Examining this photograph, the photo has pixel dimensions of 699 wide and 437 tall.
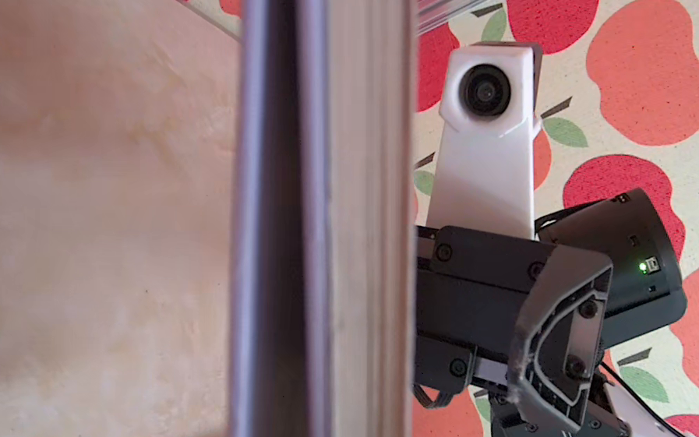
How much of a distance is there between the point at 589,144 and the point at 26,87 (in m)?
0.675

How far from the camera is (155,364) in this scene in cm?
37.6

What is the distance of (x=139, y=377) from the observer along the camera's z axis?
0.357m

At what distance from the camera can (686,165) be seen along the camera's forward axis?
0.700 metres

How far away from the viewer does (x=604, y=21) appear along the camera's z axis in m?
0.749

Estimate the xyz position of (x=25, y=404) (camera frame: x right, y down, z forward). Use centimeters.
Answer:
(-17.9, 9.7, 27.9)

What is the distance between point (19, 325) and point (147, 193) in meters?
0.159

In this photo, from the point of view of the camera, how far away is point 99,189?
384 millimetres

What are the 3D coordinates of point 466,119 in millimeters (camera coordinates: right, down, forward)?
(45, -35, 205)

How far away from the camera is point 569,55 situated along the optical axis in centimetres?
76.3

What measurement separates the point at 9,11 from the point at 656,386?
2.632 ft

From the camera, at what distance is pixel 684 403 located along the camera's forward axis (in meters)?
0.681

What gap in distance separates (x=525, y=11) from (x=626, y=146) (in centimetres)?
23.3

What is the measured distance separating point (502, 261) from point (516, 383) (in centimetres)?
4.8

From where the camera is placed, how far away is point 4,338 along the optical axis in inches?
11.11

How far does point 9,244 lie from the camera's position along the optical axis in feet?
0.998

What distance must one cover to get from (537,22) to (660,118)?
0.211 metres

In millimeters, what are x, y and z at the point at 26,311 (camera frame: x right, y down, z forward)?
(-189, 52, 299)
